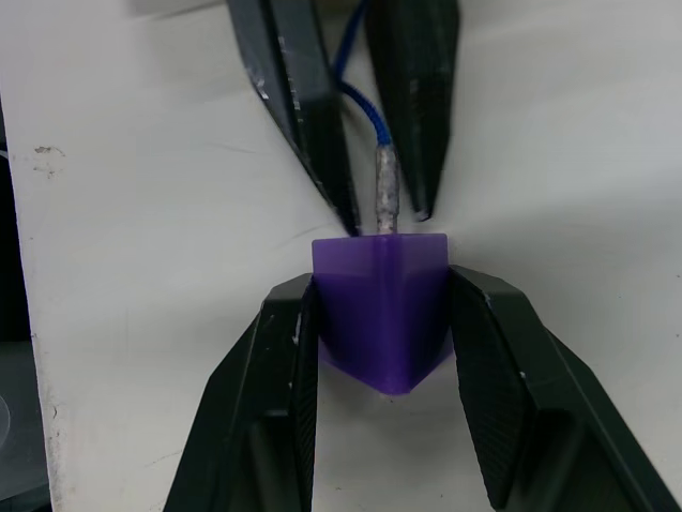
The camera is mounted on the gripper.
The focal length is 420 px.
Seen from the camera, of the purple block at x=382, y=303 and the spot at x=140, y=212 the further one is the spot at x=140, y=212.
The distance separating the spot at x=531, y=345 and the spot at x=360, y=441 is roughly 5 cm.
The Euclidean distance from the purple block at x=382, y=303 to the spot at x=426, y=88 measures 4 cm.
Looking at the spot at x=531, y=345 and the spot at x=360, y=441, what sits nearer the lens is the spot at x=531, y=345.
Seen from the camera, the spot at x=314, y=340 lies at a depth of 8 cm.
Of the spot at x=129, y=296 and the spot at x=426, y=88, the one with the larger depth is the spot at x=129, y=296.
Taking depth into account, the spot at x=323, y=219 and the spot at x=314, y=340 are 3 cm apart.
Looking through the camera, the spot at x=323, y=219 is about 10 cm away.
